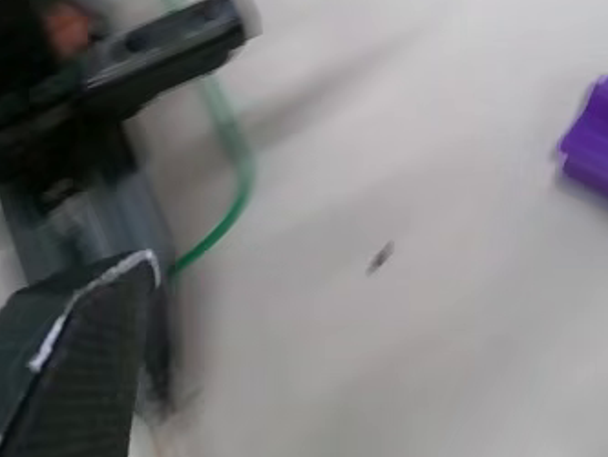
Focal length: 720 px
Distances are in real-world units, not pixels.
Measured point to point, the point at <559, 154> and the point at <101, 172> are 13 cm apart.
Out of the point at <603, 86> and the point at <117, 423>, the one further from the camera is the point at <603, 86>.
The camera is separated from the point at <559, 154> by 21 cm.
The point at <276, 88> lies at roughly 23 cm from the camera.
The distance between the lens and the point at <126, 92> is 16 cm.
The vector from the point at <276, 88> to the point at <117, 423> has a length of 16 cm.
